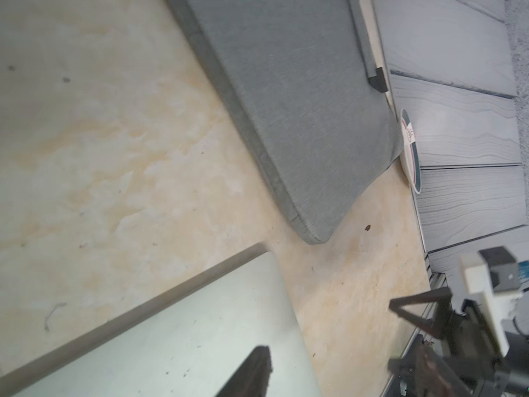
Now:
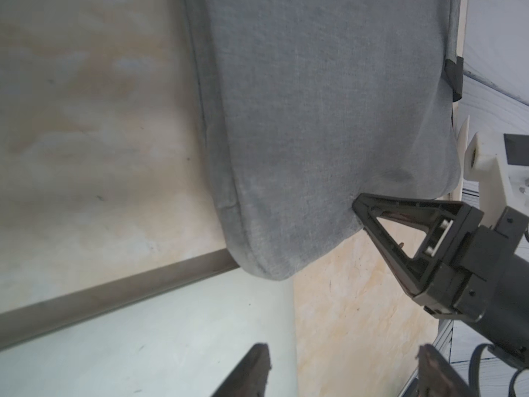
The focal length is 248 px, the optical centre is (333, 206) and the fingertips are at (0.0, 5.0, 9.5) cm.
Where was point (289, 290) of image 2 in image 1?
[279, 277]
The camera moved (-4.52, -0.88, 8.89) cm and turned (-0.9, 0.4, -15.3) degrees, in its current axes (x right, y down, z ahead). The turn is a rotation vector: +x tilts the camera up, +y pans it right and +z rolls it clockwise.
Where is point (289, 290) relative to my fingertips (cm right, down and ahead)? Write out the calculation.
Same point in image 1: (279, 277)
Lens distortion: small
Without the rotation = (279, 277) rotated by (0.9, -0.4, 15.3) degrees = (261, 256)
Disparity in y = 256 - 290 = -34 px
Pixels from centre = 256 - 206 = 50 px
Depth = (focal length * move down - pixels from centre * move ahead) / disparity = (248 * (-0.88) - 50 * 8.89) / (-34) = (-218.24 - 444.5) / (-34) = -662.74 / (-34) = 19.5 cm
Right of the camera ≈ -3.4 cm
Down from the camera ≈ 6.2 cm
Offset = (right, down, depth) - fingertips = (-3.4, 6.2, 19.5) - (0.0, 5.0, 9.5) = (-3.4, 1.2, 10.0) cm
If I closed now, would that point be between the fingertips? no
